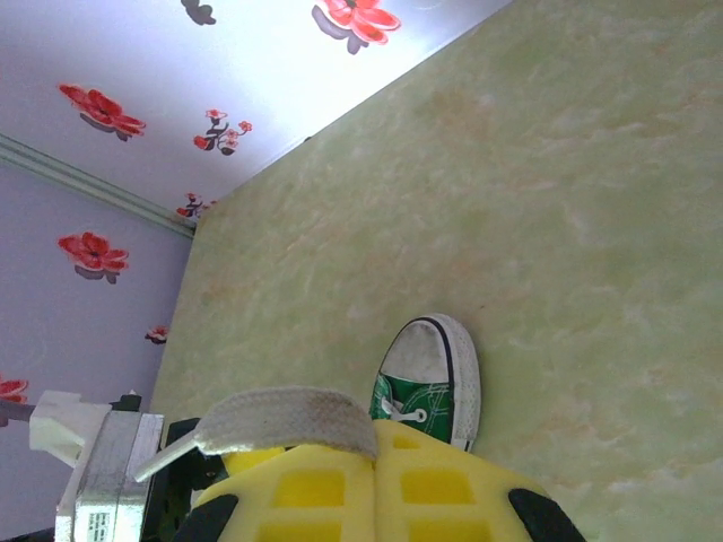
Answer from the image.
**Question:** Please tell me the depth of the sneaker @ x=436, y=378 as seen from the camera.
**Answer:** 31.4 cm

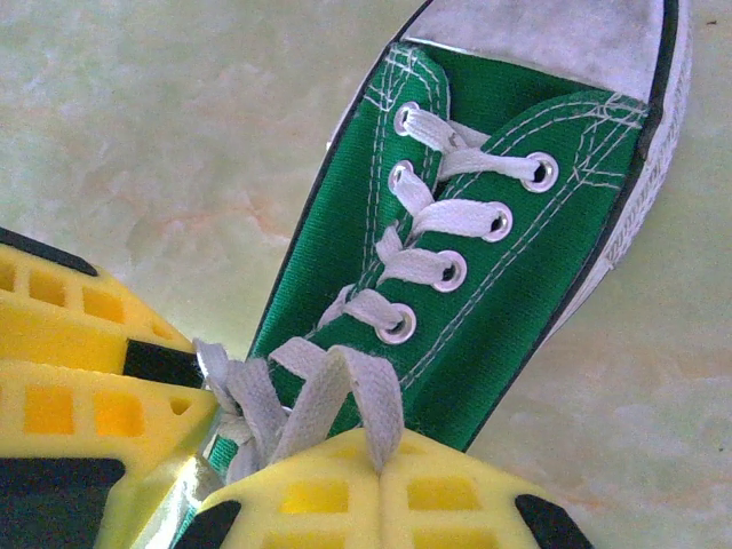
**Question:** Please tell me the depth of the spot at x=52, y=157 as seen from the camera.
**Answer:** 21.1 cm

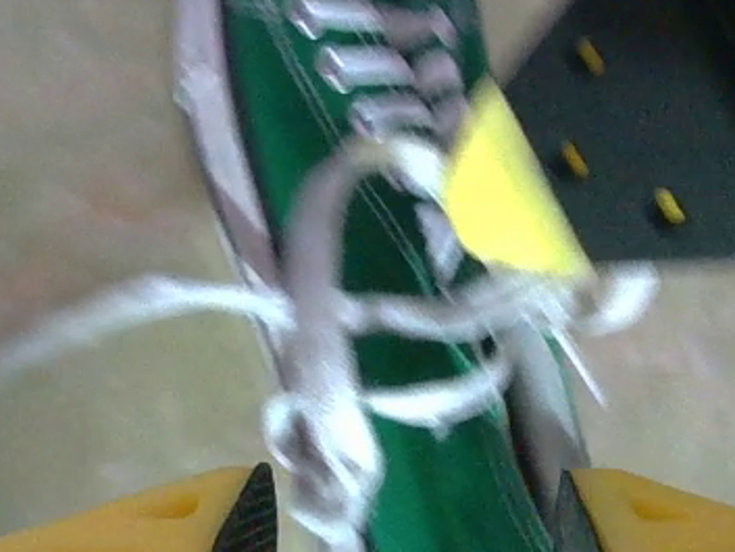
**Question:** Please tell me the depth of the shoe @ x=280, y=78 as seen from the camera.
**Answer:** 21.2 cm

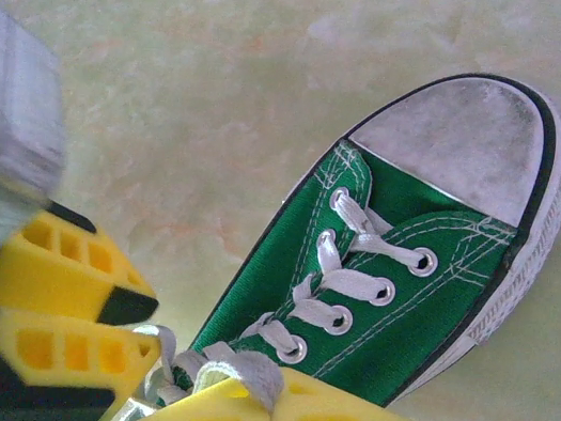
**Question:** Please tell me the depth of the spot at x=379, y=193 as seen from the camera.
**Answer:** 15.1 cm

